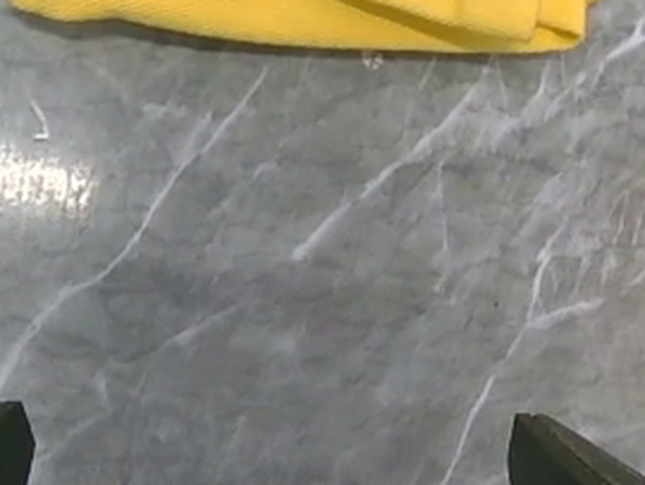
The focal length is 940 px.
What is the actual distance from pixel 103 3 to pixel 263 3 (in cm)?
4.5

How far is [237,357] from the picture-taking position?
0.932 ft

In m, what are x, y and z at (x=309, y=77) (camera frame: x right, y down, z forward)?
(-0.004, -0.050, 0.291)

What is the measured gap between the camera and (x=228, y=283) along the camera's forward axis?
0.283 meters

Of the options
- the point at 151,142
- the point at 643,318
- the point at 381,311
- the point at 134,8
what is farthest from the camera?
the point at 643,318

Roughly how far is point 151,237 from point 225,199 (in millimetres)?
25

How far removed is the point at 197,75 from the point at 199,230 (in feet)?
0.150

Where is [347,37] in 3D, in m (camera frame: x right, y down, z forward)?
(0.007, -0.060, 0.281)

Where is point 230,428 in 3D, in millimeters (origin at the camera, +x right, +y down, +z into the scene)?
(-28, 57, 283)

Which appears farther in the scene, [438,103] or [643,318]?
[643,318]

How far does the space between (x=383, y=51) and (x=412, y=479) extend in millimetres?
136

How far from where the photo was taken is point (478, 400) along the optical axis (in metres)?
0.307

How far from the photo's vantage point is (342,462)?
29.3cm

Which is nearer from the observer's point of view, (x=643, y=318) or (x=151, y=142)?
(x=151, y=142)

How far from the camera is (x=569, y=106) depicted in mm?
316

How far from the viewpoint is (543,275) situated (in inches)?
12.33

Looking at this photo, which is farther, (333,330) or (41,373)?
(333,330)

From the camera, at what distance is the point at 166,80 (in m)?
0.278

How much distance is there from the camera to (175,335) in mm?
279

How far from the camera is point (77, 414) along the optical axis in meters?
0.271

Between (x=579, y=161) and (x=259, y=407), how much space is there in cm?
13.5

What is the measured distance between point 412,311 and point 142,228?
89 millimetres

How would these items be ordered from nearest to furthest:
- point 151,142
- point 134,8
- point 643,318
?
point 134,8 < point 151,142 < point 643,318
